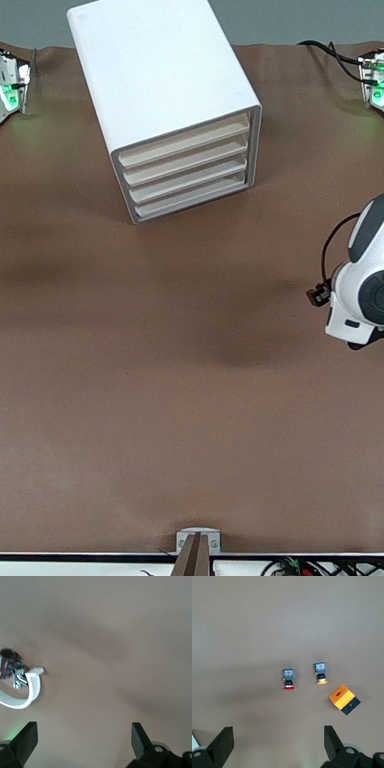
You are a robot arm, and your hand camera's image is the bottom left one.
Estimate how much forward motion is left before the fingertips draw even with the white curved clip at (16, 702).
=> 20.4 cm
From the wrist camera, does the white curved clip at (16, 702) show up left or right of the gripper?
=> left
